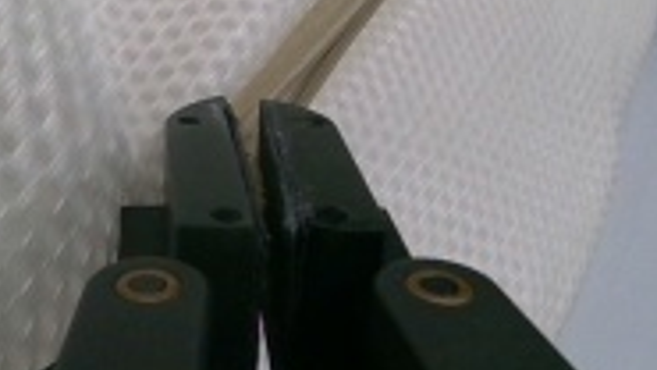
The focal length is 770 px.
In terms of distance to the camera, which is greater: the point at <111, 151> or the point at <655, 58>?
point at <655, 58>
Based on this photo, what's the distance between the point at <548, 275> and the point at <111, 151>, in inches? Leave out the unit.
4.8
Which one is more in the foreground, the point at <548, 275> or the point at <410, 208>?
point at <410, 208>
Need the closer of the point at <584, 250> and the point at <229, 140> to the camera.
point at <229, 140>
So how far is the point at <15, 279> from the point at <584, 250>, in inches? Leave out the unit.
6.0
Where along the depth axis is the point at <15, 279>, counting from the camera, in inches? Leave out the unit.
3.8
